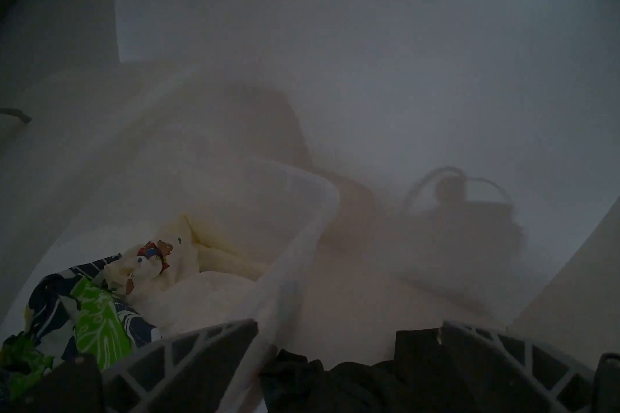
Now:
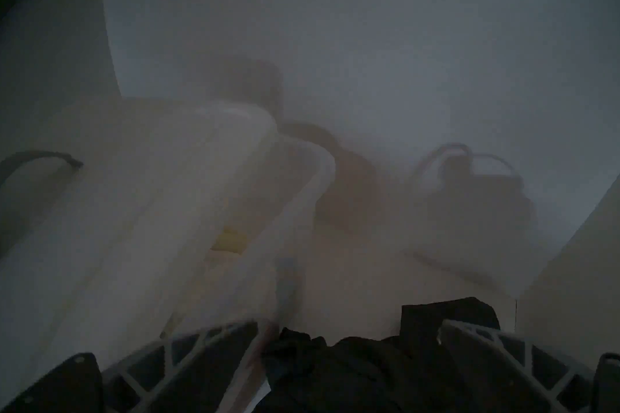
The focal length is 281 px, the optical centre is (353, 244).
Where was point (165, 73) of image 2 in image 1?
[174, 94]
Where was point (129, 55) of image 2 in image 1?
[138, 73]
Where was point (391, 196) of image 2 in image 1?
[388, 223]
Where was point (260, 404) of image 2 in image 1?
out of view
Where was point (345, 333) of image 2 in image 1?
[341, 358]
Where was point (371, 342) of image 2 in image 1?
[366, 367]
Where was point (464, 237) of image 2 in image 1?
[458, 264]
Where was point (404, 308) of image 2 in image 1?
[399, 333]
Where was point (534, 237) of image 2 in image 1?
[526, 267]
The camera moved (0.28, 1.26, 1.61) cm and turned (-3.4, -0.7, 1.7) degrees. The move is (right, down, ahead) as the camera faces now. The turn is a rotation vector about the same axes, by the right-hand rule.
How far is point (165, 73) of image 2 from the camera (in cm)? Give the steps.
Same point in image 1: (174, 94)
Lens distortion: too large to triangulate
Estimated depth ≈ 47.4 cm
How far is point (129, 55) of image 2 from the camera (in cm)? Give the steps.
Same point in image 1: (138, 73)
Lens distortion: too large to triangulate
Estimated depth ≈ 47.7 cm
